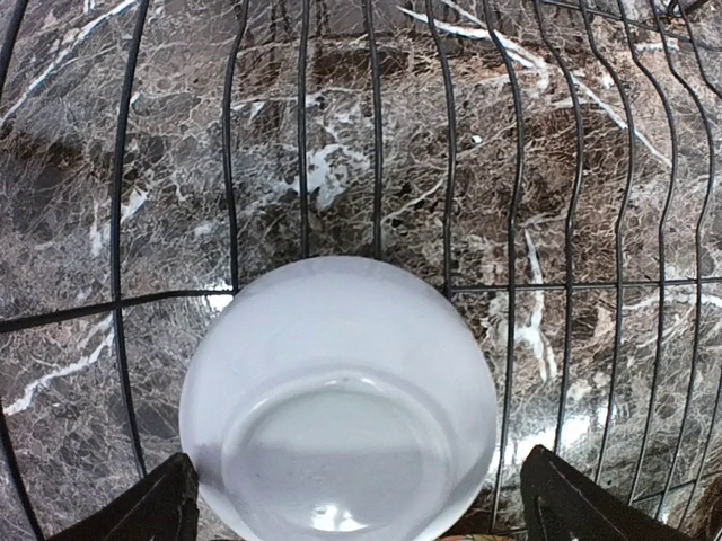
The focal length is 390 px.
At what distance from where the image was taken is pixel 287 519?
88 millimetres

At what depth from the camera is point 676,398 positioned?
158 millimetres

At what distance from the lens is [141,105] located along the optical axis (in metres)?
0.164

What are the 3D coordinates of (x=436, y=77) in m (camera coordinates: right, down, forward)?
(0.038, -0.089, 0.159)

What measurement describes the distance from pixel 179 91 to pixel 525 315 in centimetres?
19.4

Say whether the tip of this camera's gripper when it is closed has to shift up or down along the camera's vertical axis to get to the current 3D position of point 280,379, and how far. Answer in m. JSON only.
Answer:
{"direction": "up", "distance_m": 0.029}

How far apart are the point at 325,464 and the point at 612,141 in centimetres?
19.1

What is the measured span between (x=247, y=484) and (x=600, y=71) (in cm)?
23.5

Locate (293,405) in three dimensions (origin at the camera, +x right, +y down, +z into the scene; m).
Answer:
(-0.014, 0.031, 0.087)

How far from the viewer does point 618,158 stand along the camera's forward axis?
0.157 m

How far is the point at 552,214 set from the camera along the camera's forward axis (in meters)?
0.159

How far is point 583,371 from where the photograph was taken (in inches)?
6.31

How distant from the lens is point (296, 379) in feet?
0.286

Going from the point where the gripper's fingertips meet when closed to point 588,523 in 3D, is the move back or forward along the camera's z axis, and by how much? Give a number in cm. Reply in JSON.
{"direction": "back", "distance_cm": 3.4}

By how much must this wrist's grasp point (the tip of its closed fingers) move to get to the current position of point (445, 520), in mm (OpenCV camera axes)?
(25, 18, 2)

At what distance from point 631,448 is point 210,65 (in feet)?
0.979

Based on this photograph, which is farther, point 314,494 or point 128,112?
point 128,112

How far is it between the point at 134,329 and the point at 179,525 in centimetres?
11.3

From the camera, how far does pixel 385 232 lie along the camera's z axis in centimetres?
16.2

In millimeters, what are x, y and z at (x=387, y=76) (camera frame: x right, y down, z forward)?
(16, -89, 160)

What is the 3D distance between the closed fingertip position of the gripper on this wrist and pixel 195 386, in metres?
0.051

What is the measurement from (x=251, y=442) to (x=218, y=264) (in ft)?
0.314

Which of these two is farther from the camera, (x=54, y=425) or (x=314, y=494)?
(x=54, y=425)

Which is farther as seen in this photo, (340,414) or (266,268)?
(266,268)

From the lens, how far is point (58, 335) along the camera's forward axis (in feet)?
0.555
